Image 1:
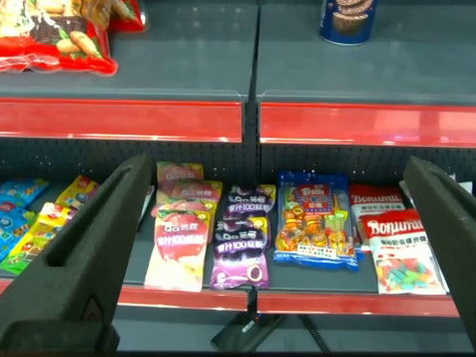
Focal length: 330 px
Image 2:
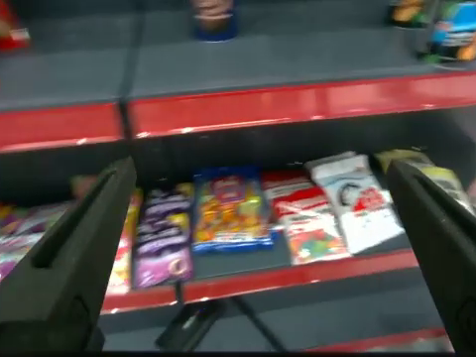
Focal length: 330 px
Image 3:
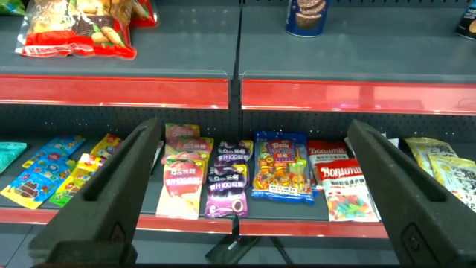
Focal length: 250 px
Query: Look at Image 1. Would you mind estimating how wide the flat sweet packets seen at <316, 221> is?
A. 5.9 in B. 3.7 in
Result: A.
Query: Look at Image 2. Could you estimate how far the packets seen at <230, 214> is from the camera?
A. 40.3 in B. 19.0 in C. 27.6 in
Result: C.
